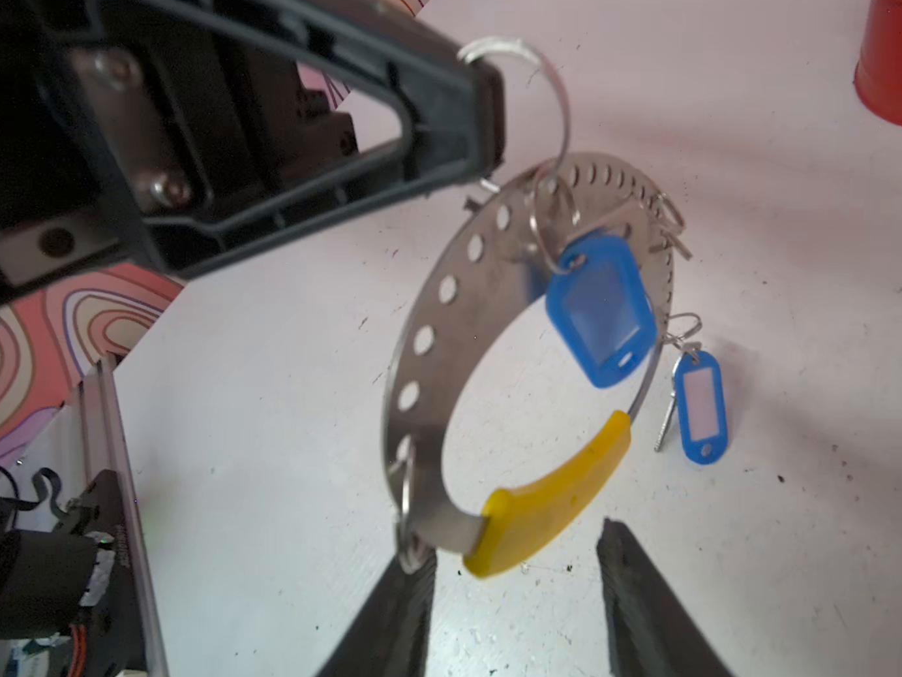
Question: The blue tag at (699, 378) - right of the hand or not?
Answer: Yep

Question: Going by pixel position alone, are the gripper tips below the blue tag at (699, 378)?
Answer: Yep

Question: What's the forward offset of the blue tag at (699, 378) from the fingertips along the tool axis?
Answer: About 9.7 centimeters

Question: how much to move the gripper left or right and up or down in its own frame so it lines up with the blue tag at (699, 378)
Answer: Right: 8.7 centimeters / down: 3.2 centimeters

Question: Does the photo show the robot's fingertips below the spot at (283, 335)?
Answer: Yep

